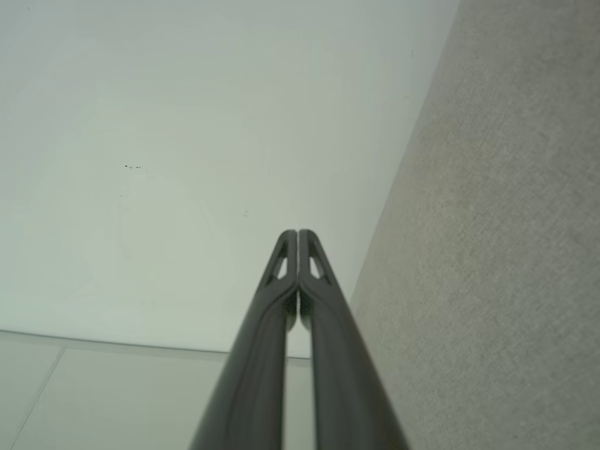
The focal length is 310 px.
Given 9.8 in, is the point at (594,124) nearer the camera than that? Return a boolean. True
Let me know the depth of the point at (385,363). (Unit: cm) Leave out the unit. 36.2
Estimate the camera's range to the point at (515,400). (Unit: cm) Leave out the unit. 17.8
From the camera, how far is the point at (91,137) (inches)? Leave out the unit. 23.5
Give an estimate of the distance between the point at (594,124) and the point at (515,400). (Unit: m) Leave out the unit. 0.159
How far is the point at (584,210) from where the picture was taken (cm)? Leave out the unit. 14.8
